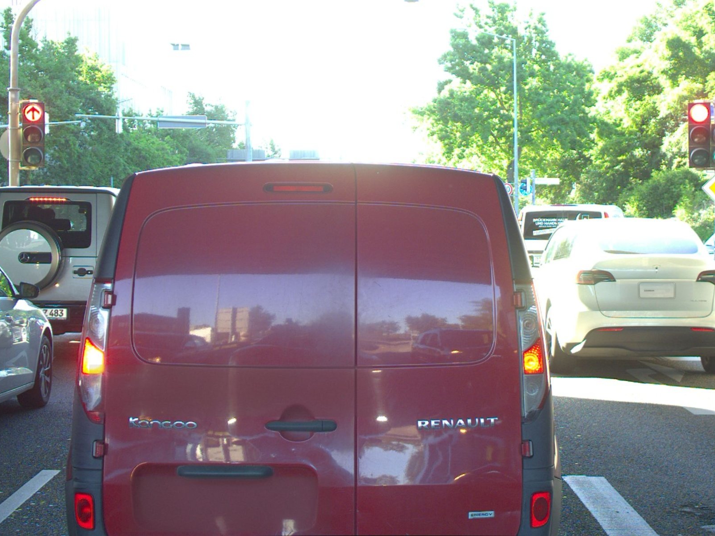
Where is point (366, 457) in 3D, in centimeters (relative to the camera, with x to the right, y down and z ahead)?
(3, 62, 506)

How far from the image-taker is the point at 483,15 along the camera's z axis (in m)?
75.6

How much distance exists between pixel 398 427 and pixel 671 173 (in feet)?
248

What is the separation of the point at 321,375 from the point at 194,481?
1.80 ft

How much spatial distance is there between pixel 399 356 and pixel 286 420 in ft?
1.41

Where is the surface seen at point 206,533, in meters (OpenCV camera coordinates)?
(-0.50, 0.87, 5.09)

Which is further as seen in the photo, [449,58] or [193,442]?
[449,58]

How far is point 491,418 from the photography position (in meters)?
5.09

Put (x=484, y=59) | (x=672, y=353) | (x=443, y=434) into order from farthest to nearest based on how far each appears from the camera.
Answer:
(x=484, y=59)
(x=672, y=353)
(x=443, y=434)

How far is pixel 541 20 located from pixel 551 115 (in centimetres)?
632

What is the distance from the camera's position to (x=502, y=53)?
72836 mm

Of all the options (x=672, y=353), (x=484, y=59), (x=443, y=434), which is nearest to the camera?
(x=443, y=434)

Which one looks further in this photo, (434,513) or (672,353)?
(672,353)

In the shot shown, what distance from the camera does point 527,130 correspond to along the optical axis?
7583 cm

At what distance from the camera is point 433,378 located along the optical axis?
5100mm

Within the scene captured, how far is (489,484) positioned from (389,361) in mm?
532

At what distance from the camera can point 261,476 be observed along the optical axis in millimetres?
5093

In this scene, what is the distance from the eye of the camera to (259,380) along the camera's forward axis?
199 inches

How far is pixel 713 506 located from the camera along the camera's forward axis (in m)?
8.59

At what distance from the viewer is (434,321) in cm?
510

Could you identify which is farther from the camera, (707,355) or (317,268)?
(707,355)

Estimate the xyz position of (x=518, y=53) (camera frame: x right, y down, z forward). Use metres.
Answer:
(7.45, -9.90, 70.98)

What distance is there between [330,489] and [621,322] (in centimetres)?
1020
